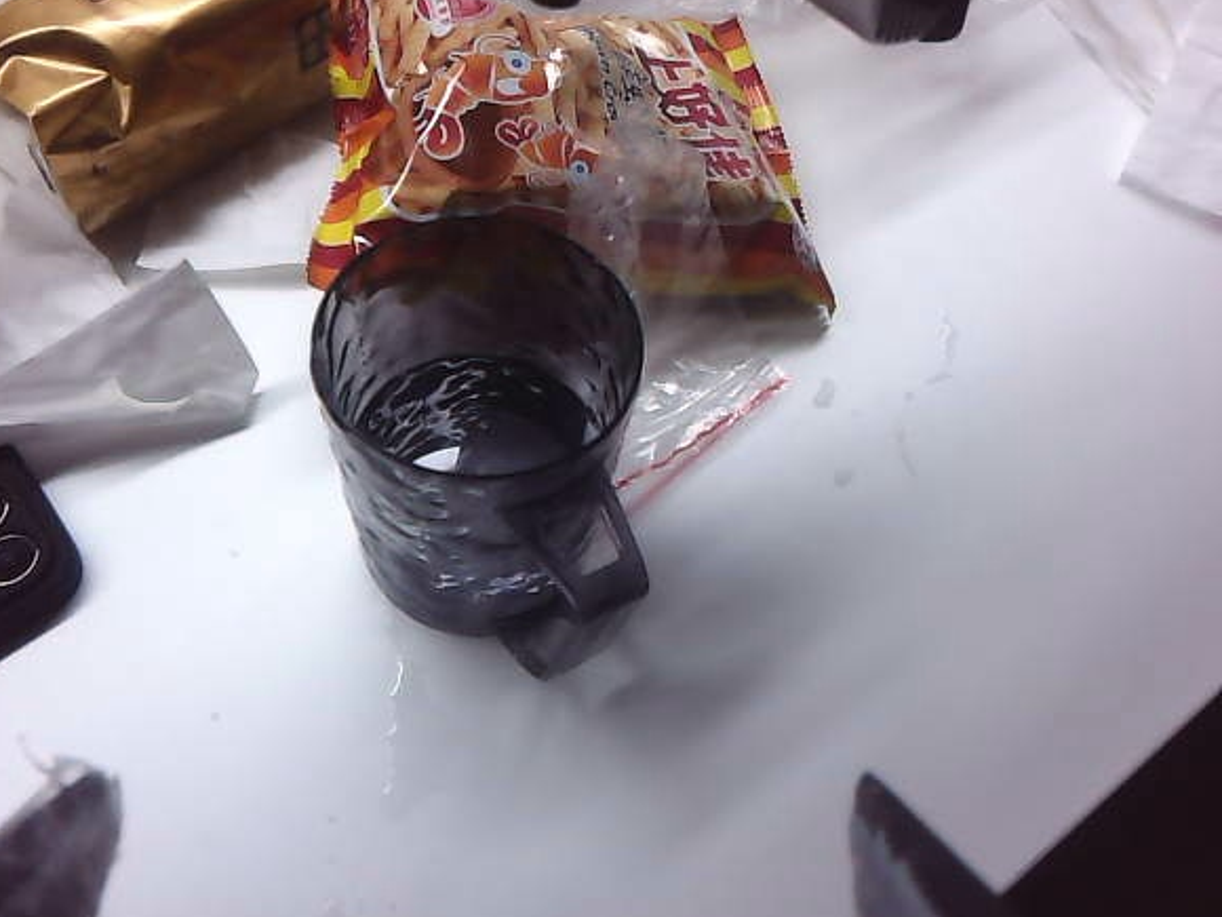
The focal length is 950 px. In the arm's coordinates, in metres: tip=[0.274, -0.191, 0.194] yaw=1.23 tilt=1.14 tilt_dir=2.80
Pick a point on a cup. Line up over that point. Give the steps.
Cup: at (475, 363)
Spot straight below the gripper: below the picture
Gap right in the picture ≈ -0.016 m
Gap up in the picture ≈ 0.152 m
Picture right, in the arm's axes = (cos(yaw), sin(yaw)) = (cos(1.23), sin(1.23)) = (0.334, 0.942)
Picture up, in the arm's axes = (-sin(yaw), cos(yaw)) = (-0.942, 0.334)
Move = gap right * picture right + gap up * picture up = -0.016 * (0.334, 0.942) + 0.152 * (-0.942, 0.334) = (-0.149, 0.036) m
Goal = tip + move = (0.274, -0.191) + (-0.149, 0.036) = (0.125, -0.155) m
Length of the move = sqrt((-0.149)^2 + 0.036^2) = 0.153 m
Lined up already (within 0.02 m)? 0.153 >= 0.02, so no
